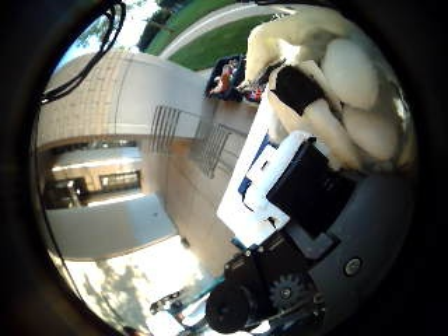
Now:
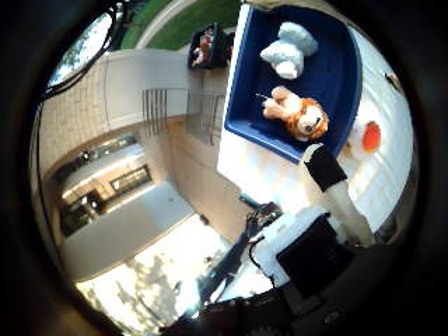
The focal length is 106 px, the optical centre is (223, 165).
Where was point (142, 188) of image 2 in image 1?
[129, 193]
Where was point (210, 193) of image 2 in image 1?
[198, 219]
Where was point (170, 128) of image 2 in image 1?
[173, 146]
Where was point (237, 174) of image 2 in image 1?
[235, 223]
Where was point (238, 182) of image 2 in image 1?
[235, 230]
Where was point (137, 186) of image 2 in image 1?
[125, 190]
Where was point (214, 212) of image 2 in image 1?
[198, 238]
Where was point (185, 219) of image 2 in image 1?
[166, 237]
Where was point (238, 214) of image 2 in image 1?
[223, 247]
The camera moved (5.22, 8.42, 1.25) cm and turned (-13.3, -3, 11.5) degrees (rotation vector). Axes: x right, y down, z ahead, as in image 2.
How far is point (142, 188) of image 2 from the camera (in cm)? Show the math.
In image 1: (129, 193)
Lens distortion: too large to triangulate
Estimated depth ≈ 385.0 cm
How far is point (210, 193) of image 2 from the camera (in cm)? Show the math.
In image 1: (198, 219)
Lens distortion: too large to triangulate
Estimated depth ≈ 220.1 cm
